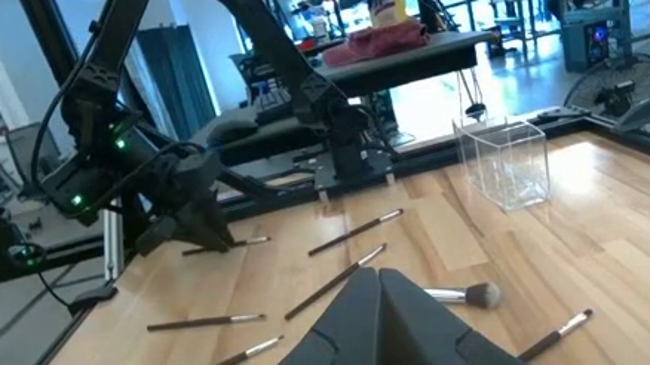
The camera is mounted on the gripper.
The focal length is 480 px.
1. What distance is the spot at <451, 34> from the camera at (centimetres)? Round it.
118cm
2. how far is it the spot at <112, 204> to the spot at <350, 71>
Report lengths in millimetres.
599mm
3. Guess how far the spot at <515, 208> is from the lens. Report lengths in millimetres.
558mm
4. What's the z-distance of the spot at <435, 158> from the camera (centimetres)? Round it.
76cm
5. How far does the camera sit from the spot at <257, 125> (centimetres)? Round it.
114cm
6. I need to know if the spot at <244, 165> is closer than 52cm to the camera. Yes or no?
No
